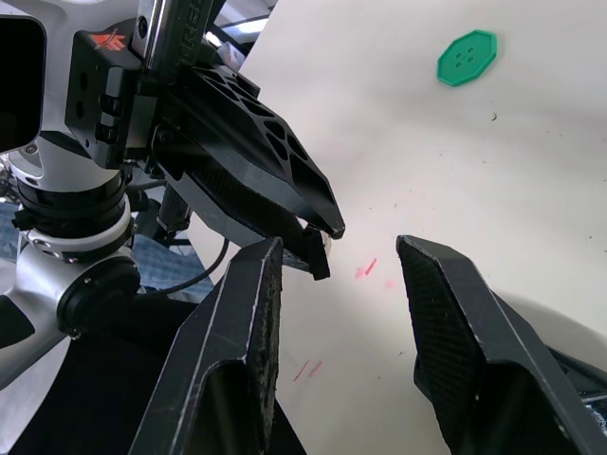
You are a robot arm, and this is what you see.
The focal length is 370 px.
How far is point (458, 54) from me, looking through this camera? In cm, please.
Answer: Point (458, 54) sits about 28.2 cm away.
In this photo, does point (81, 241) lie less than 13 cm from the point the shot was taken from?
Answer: Nope.
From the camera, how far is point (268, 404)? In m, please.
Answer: Maybe 0.067 m.
